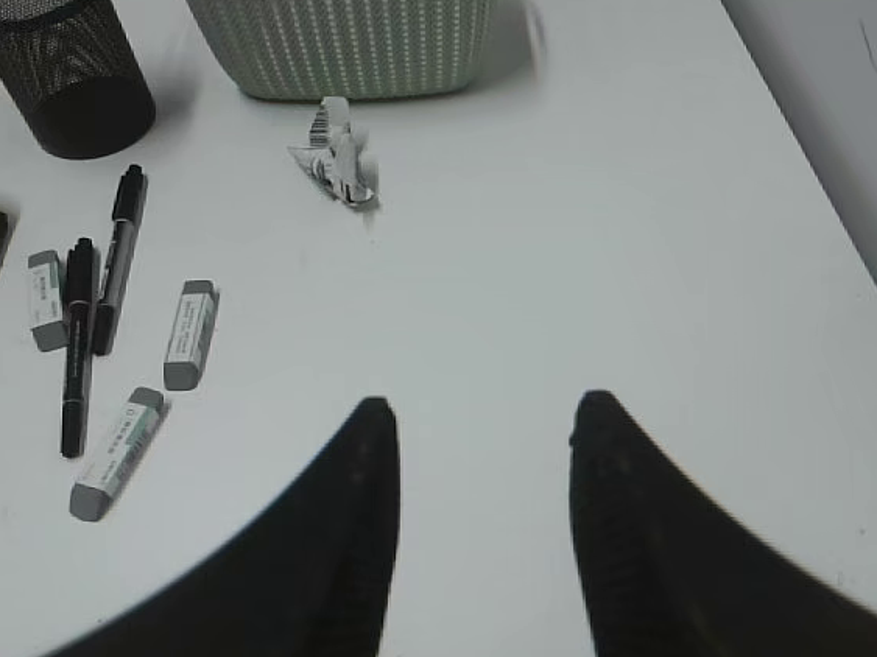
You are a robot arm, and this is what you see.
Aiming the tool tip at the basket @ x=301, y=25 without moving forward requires 10.3 centimeters to the left and 3.2 centimeters up.
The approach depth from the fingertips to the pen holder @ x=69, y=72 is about 35.4 centimeters.
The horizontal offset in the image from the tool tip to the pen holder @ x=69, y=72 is 23.0 centimeters to the left.
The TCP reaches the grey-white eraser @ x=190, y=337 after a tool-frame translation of 14.5 centimeters to the left, 10.3 centimeters down and 24.4 centimeters forward.
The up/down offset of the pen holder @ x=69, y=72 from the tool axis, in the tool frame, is 0.9 centimeters up.
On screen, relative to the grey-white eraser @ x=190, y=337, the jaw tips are lower.
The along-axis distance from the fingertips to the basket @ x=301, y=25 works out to 38.0 centimeters.
